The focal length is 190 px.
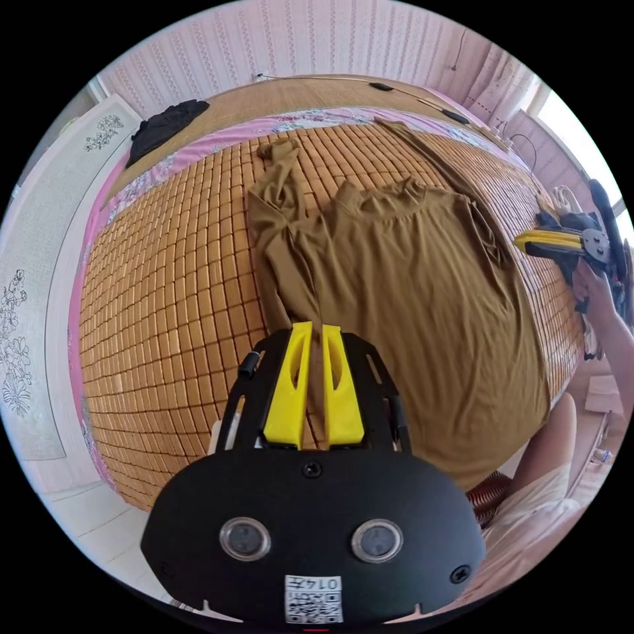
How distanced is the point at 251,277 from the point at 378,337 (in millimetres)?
201

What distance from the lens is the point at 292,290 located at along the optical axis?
0.798ft

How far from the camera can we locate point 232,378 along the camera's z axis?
0.24 meters

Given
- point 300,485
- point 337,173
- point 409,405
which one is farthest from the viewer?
point 337,173

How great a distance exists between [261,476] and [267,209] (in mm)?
335

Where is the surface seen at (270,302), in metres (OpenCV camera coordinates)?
(-0.066, -0.029, 0.245)

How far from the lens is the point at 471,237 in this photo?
0.870 ft

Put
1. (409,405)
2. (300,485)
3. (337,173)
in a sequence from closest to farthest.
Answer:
(300,485)
(409,405)
(337,173)

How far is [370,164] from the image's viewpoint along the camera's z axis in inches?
11.80

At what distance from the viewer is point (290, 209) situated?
10.76 inches

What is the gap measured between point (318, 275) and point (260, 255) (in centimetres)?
9.2

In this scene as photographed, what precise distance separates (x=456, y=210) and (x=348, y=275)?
0.954 feet

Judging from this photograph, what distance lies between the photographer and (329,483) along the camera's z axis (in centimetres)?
4.1

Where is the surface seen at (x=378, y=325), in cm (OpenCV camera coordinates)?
(8.0, 0.2, 24.5)

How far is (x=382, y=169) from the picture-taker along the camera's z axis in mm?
297

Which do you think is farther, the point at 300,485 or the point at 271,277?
the point at 271,277

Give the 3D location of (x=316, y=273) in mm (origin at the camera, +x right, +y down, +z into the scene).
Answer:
(-3, -69, 252)

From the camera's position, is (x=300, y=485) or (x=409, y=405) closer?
(x=300, y=485)

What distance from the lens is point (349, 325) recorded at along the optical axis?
0.25m

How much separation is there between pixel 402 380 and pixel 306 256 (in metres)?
0.22

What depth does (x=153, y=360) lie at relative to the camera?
0.24 metres

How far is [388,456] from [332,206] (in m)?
0.33
